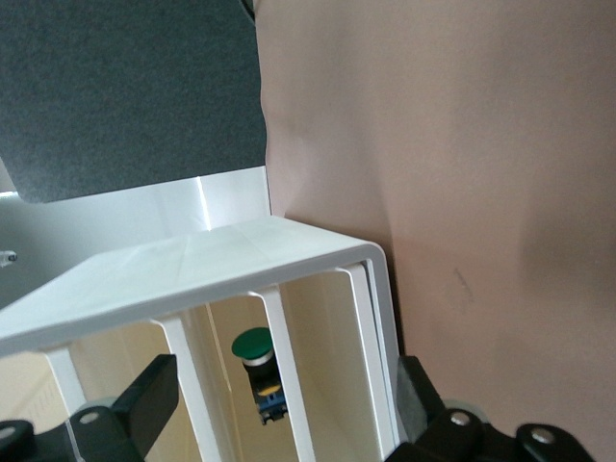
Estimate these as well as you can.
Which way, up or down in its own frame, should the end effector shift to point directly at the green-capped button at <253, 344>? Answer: down
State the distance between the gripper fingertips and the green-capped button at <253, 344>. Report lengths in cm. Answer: roughly 15.8 centimeters
